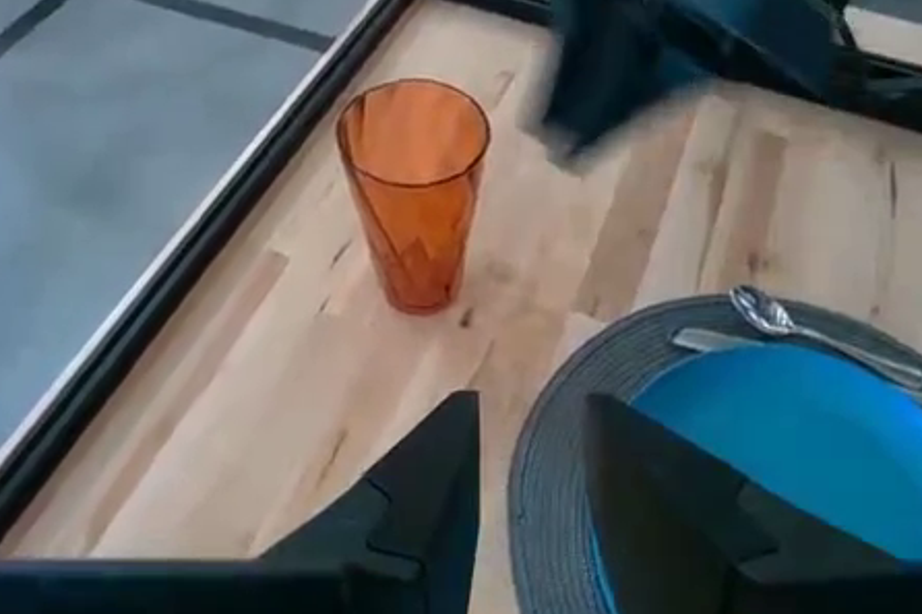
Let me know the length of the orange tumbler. 147 millimeters
